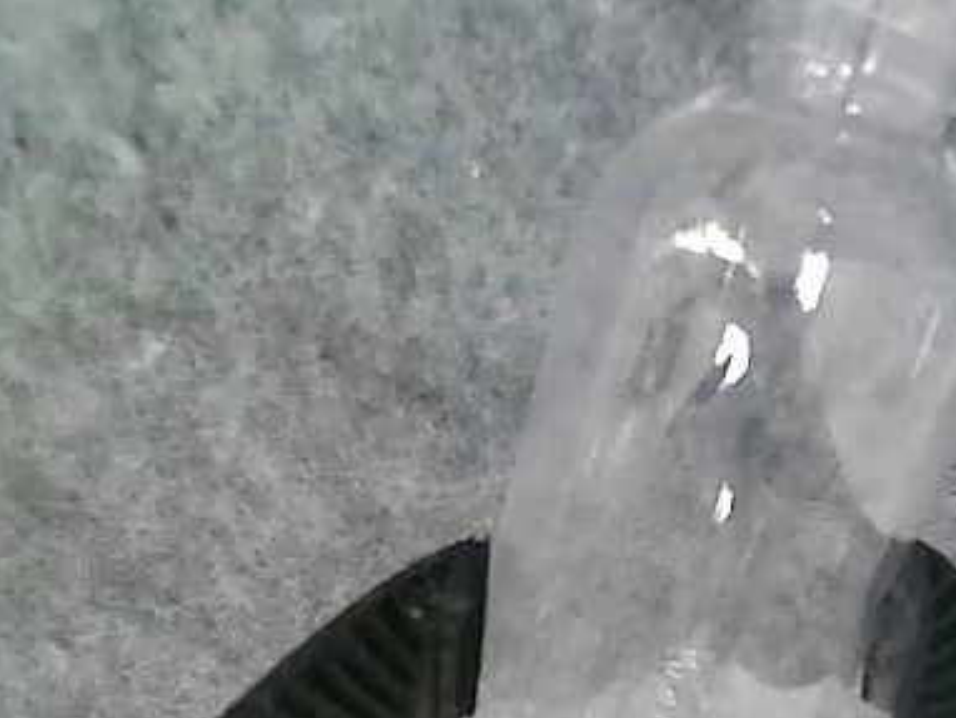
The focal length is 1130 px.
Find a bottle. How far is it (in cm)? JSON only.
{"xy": [779, 308], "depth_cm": 12.2}
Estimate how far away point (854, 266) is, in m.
0.12
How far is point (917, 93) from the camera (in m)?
0.12
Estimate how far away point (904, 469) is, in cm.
13.2
